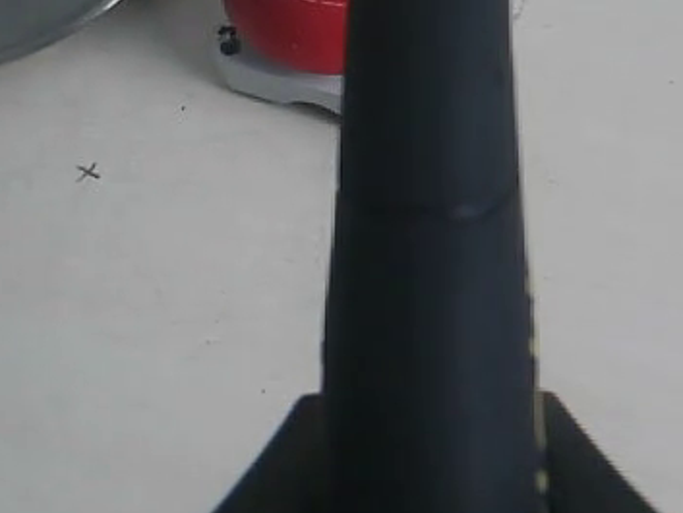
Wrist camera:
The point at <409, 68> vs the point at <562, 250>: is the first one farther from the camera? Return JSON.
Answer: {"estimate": false}
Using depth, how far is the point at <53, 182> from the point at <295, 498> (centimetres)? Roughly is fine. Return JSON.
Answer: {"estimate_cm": 30}
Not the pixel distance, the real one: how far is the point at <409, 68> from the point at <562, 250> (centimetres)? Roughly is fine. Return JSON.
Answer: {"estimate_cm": 26}
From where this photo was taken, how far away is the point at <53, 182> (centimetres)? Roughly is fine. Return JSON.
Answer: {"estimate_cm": 37}
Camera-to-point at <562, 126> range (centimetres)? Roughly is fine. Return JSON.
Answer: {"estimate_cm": 34}
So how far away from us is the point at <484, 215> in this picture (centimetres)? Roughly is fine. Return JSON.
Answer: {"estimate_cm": 8}
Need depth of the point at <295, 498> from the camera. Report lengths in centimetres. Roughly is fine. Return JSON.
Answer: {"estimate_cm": 9}
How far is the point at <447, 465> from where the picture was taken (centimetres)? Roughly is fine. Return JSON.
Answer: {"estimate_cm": 7}
